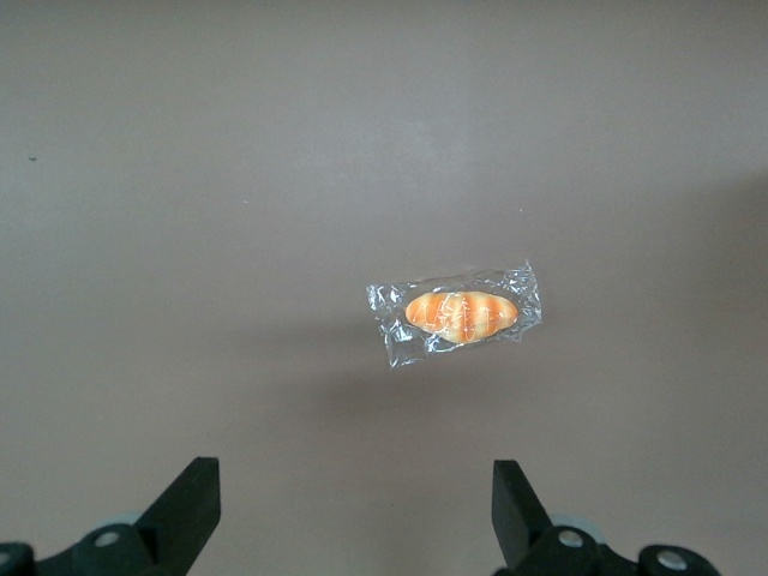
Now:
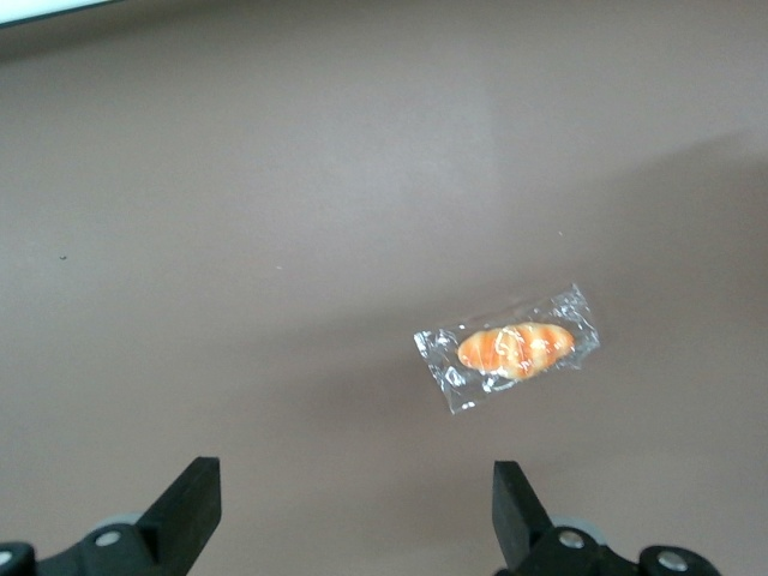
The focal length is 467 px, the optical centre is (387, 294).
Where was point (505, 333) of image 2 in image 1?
[452, 296]
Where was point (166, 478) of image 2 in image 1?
[106, 392]
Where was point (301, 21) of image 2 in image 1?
out of view
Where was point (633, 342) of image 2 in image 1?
[573, 325]
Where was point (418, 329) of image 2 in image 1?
[371, 282]
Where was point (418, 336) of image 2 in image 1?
[370, 289]
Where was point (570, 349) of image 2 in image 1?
[513, 322]
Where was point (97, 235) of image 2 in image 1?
[69, 143]
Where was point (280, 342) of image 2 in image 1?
[236, 275]
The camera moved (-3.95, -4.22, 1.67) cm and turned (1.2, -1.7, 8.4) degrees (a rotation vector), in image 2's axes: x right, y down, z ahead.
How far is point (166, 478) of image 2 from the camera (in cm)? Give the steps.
Same point in image 1: (106, 392)
Lens distortion: small
With the camera's turn undone = (106, 392) rotated by (-1.2, 1.7, -8.4) degrees = (141, 439)
Disparity in y = 439 - 478 = -39 px
Pixels from centre = 439 - 294 = 145 px
Depth = (focal length * move down - pixels from centre * move ahead) / disparity = (467 * (-4.22) - 145 * 1.67) / (-39) = (-1970.74 - 242.15) / (-39) = -2212.89 / (-39) = 56.7 cm
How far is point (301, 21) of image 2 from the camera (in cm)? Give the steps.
Same point in image 1: out of view, so can't triangulate
Depth: about 50.9 cm
